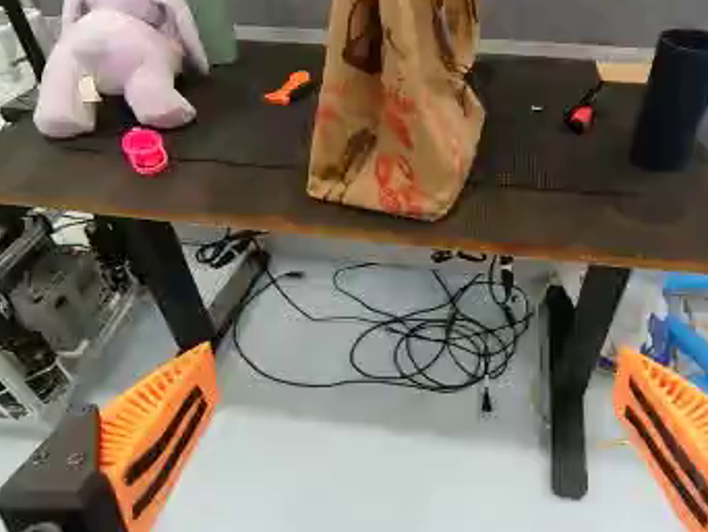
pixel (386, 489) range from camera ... 99.7cm
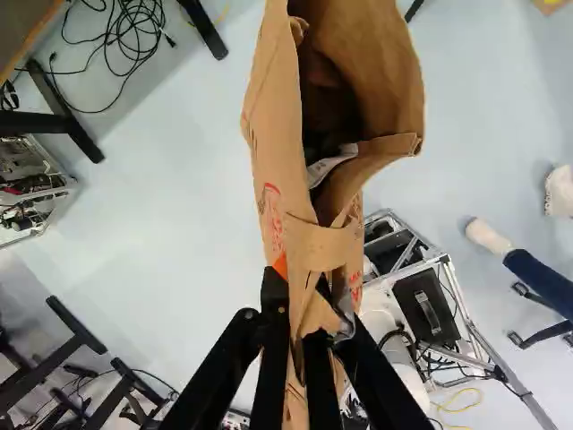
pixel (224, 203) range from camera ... 120.3cm
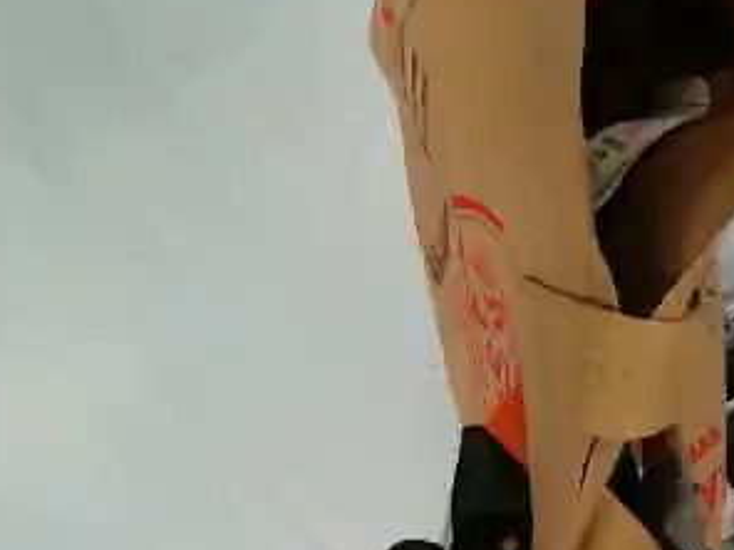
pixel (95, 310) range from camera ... 113.5cm
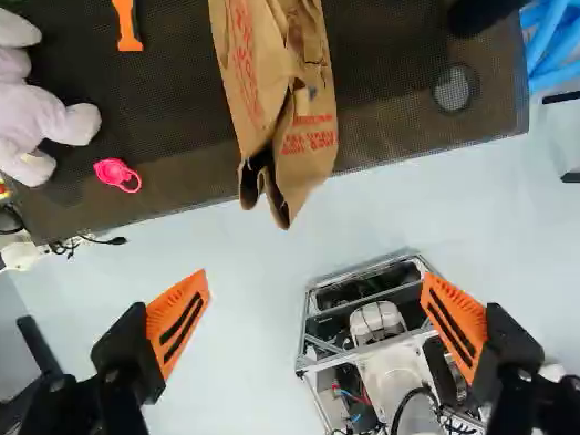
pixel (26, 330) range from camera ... 153.5cm
